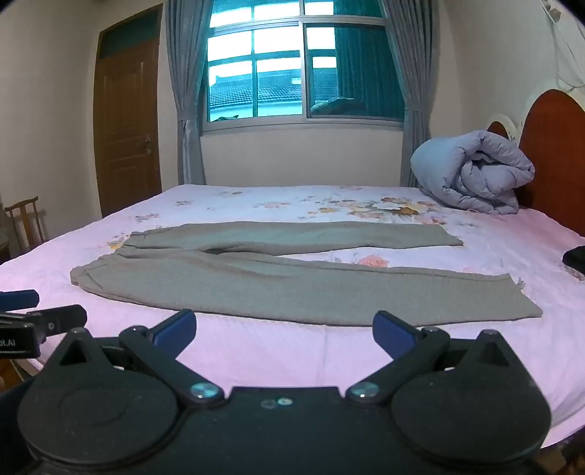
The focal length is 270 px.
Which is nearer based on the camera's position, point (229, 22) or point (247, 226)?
point (247, 226)

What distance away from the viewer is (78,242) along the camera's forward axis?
66.7 cm

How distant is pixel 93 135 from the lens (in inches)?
76.00

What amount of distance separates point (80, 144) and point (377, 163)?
8.567ft

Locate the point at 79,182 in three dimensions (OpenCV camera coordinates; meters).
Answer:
(-1.955, -0.612, 1.930)

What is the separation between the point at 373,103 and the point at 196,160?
138.4 cm

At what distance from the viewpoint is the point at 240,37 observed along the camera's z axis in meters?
1.66

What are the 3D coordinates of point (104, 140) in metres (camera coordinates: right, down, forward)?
(-1.690, -0.983, 1.941)

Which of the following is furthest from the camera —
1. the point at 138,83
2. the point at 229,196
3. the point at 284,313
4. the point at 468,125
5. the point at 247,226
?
the point at 138,83

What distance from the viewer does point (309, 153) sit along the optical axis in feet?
6.04

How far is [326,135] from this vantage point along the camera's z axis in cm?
179.7

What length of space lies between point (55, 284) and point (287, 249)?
1.682 ft

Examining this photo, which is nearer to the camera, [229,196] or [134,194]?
[229,196]

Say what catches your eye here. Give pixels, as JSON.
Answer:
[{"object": "wooden chair", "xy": [26, 223]}]

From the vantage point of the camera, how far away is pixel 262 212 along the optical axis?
0.88m

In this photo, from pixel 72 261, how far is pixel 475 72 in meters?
2.24

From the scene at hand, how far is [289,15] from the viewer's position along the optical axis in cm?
154.2

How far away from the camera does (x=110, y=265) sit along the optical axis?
47.9 cm
